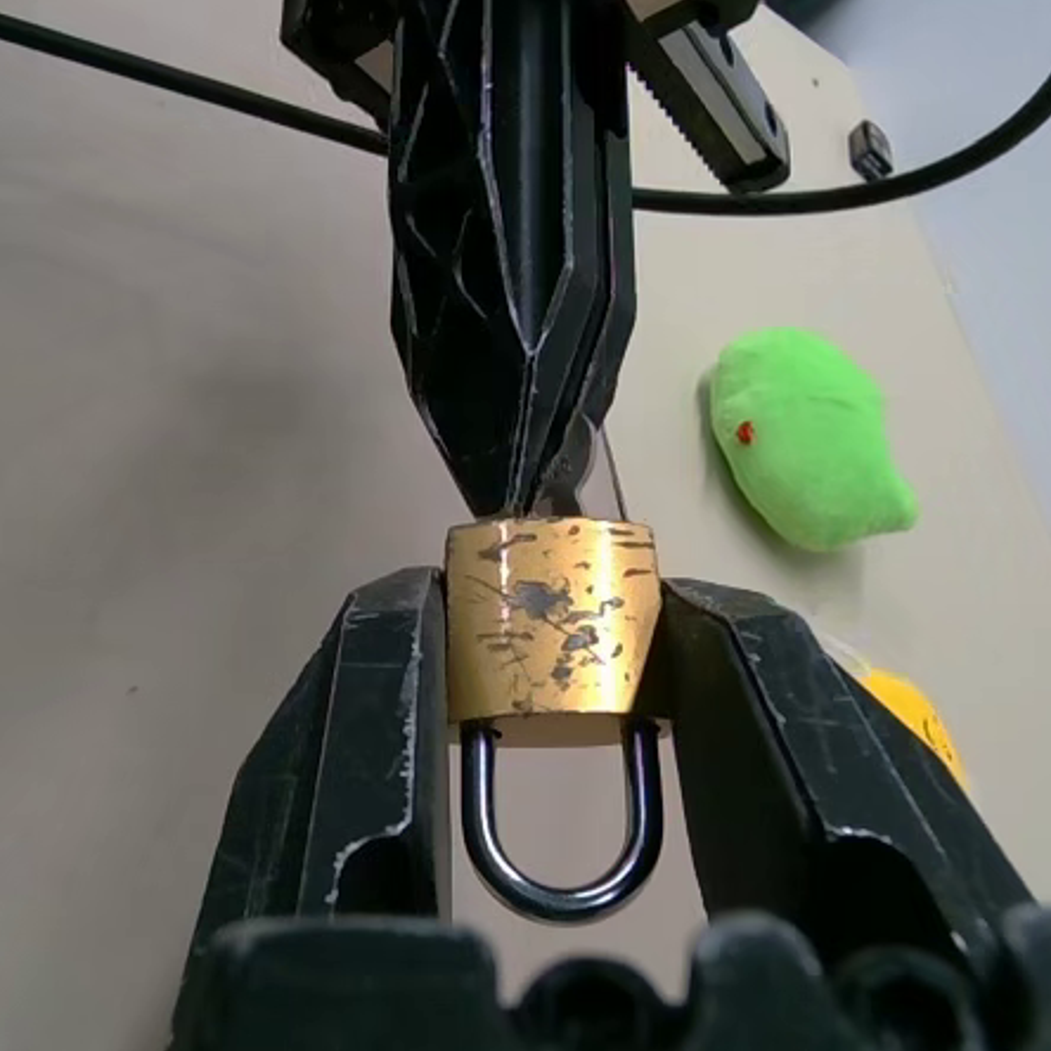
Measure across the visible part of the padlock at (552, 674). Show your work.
True size ≈ 3.9 cm
Opposite edges: (551, 519), (556, 921)
Apparent size = √((556 − 551)² + (921 − 519)²) = 402 px
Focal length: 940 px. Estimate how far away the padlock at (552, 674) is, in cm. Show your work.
Distance from the camera = focal length × true size / apparent size = 940 × 3.9 / 402 = 9.1 cm
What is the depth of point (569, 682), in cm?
9.0
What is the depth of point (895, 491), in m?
0.354
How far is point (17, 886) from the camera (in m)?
0.173
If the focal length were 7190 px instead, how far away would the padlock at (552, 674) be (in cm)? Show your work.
Distance from the camera = focal length × true size / apparent size = 7190 × 3.9 / 402 = 69.8 cm
